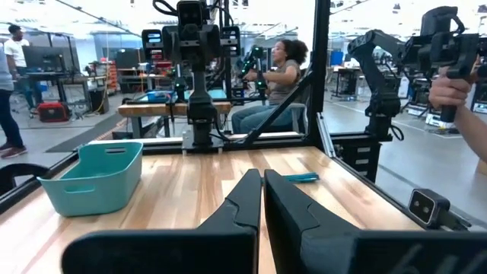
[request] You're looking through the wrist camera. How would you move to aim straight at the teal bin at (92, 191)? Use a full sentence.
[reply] You point straight at the teal bin after moving 27.3 cm left and 17.2 cm down.
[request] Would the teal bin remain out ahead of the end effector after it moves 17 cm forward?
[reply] Yes.
